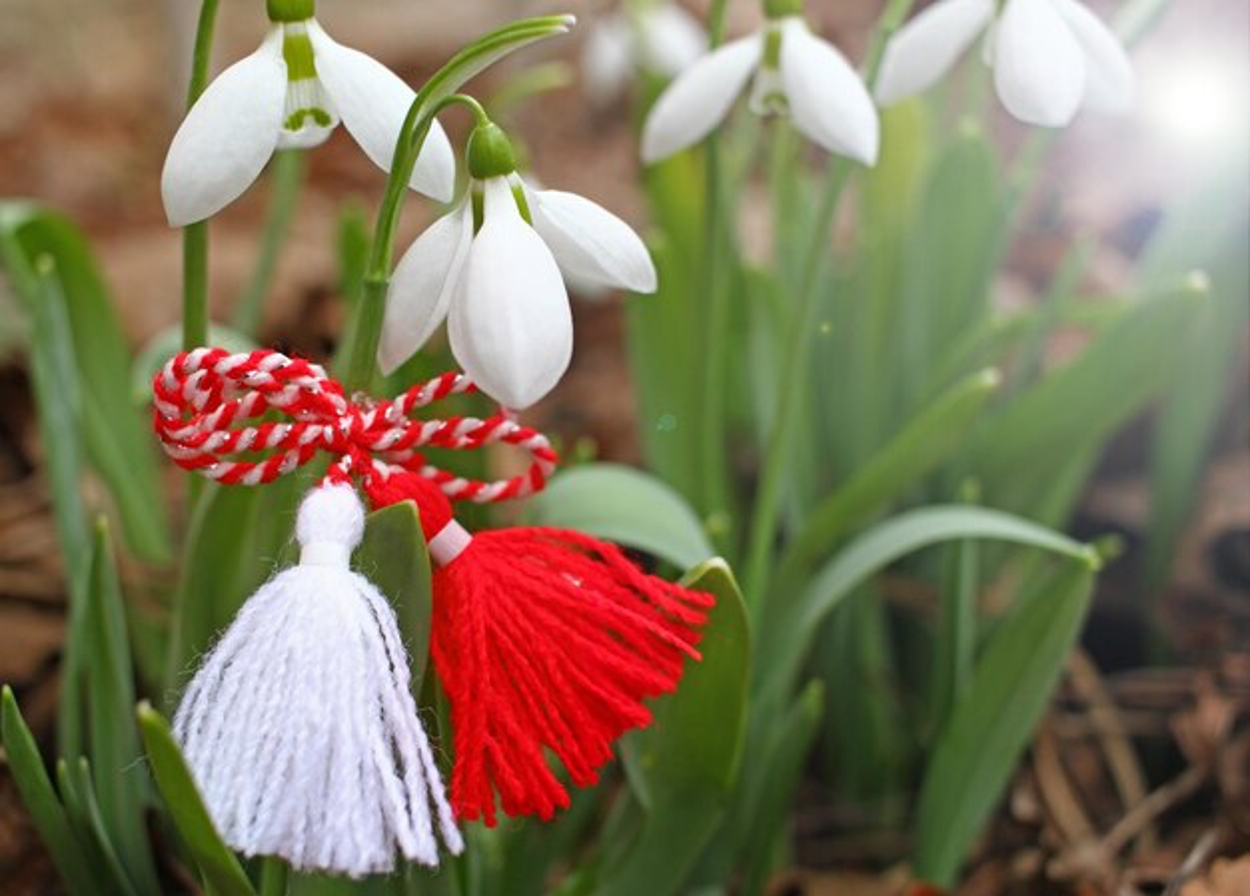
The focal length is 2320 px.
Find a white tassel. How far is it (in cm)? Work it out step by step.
Pixel: (314, 717)
Opposite edges: (306, 497), (338, 873)
Size in the image = √((338 − 306)² + (873 − 497)²) = 377 px
Real size ≈ 3.5 cm
Depth = focal length × real size ÷ size in the image = 2320 × 3.5 ÷ 377 = 21.5 cm
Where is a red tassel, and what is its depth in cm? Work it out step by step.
Pixel: (542, 653)
Opposite edges: (418, 477), (586, 785)
Size in the image = √((586 − 418)² + (785 − 477)²) = 351 px
Real size ≈ 3.5 cm
Depth = focal length × real size ÷ size in the image = 2320 × 3.5 ÷ 351 = 23.1 cm
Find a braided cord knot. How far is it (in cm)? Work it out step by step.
Pixel: (320, 418)
Opposite edges: (156, 402), (556, 457)
Size in the image = √((556 − 156)² + (457 − 402)²) = 404 px
Real size ≈ 4.0 cm
Depth = focal length × real size ÷ size in the image = 2320 × 4.0 ÷ 404 = 23.0 cm
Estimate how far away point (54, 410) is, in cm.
30.1
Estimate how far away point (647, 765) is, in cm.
27.6
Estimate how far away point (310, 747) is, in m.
0.21
